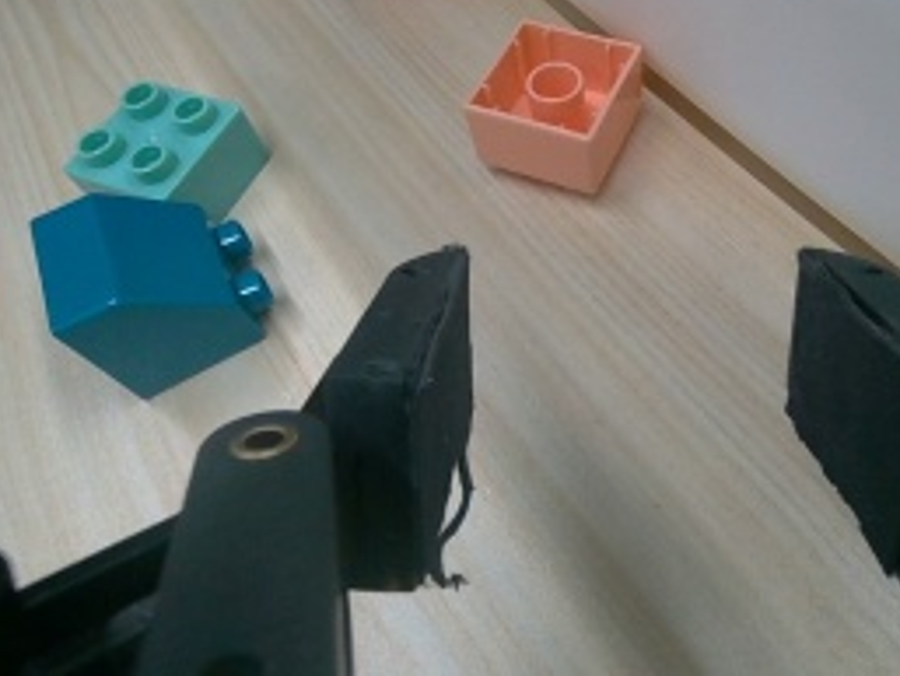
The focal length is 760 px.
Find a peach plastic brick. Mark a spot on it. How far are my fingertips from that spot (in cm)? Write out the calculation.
Where the fingertips would meet: at (625, 299), depth ≈ 11.2 cm
Peach plastic brick: at (555, 103), depth ≈ 17.2 cm
Forward = object depth - fingertip depth = 17.2 - 11.2 = 6.0 cm
Right of the fingertips ≈ -1.1 cm
Down from the fingertips ≈ -4.1 cm
Straight-line distance = sqrt(forward^2 + right^2 + down^2) = sqrt(6.0^2 + (-1.1)^2 + (-4.1)^2) = 7.3 cm
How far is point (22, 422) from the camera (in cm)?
16.4
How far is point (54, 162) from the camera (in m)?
0.21
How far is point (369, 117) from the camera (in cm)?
20.6
